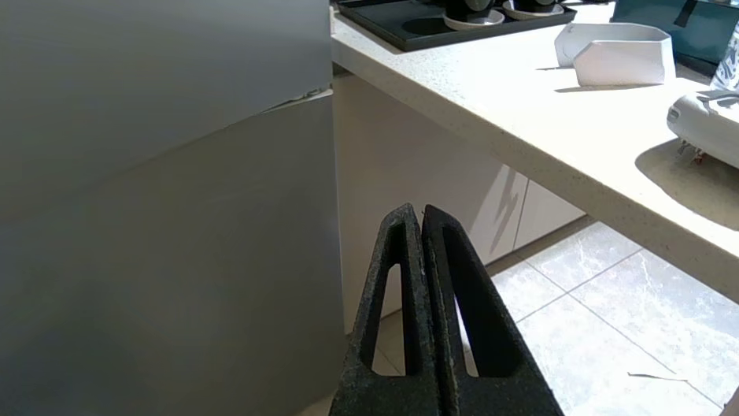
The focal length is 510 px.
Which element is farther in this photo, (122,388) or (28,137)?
(122,388)

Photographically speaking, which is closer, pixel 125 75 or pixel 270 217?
pixel 125 75

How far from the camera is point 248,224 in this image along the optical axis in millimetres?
874

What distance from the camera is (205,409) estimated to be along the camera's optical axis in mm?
1031

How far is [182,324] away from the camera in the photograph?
892 mm

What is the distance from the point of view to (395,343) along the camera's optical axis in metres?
1.327

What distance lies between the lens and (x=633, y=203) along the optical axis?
0.505 m

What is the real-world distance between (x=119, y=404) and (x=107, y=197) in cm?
44.4

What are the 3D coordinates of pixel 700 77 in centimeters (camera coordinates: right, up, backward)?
(50.0, 19.7, -76.6)

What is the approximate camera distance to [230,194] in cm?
82.3

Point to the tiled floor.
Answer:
(578,299)

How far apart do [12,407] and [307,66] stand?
2.305 ft

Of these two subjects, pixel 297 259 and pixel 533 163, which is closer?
pixel 533 163

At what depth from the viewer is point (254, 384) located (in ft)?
3.611

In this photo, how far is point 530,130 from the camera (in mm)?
626

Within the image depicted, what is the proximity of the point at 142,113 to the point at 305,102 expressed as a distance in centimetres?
25.2

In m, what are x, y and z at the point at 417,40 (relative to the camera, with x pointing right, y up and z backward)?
(0.077, 0.268, -0.828)

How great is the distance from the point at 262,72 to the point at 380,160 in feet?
1.390
